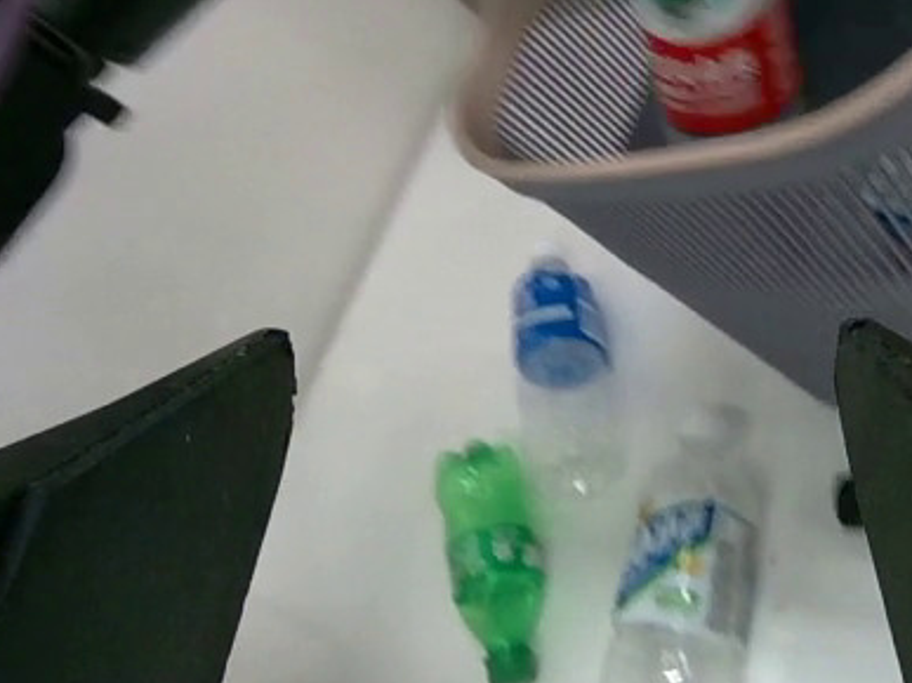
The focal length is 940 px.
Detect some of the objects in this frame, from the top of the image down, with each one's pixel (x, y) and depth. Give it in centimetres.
- clear bottle blue label: [559, 328]; 66.4 cm
- blue plastic bottle: [573, 439]; 67.2 cm

